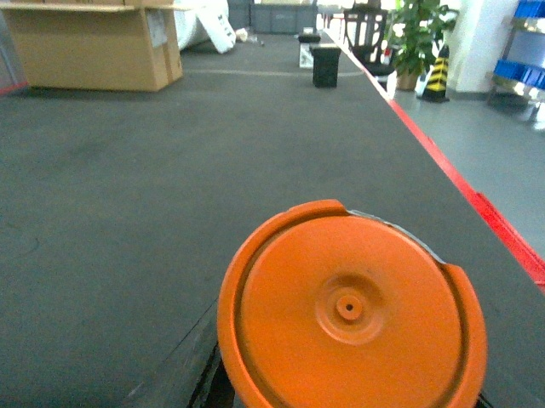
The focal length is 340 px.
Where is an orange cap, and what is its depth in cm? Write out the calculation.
Pixel: (341, 314)
Opposite edges: (219, 303), (478, 303)
Span in the image = 478 - 219 = 259 px
Physical span ≈ 5.0 cm
Distance = focal length × physical span / span in the image = 340 × 5.0 / 259 = 6.6 cm
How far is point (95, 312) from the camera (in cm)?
37.1
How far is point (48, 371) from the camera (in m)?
0.318
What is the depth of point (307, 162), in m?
0.709
